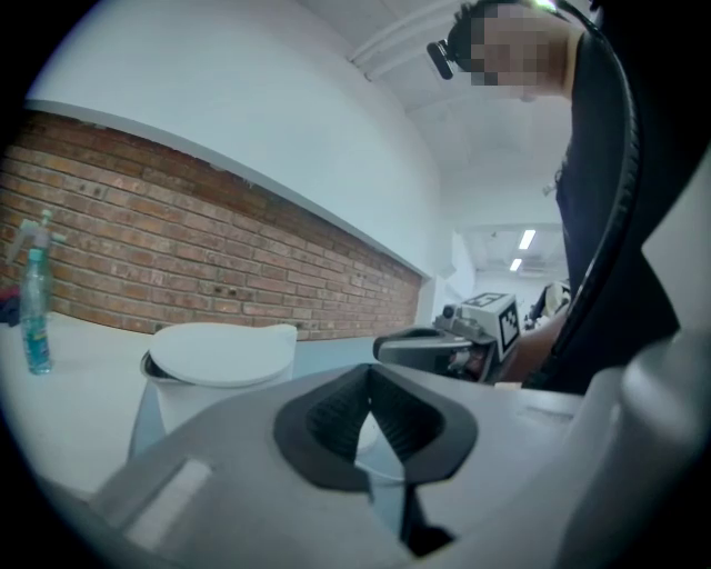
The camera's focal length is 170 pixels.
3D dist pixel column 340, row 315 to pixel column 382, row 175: 40.1 in
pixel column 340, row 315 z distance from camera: 39.7 in
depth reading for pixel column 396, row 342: 6.1 in
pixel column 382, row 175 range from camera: 42.5 in
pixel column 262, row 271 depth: 26.1 in
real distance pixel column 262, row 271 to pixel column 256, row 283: 2.4 in
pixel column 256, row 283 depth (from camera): 25.3 in
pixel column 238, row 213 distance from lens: 22.4 in
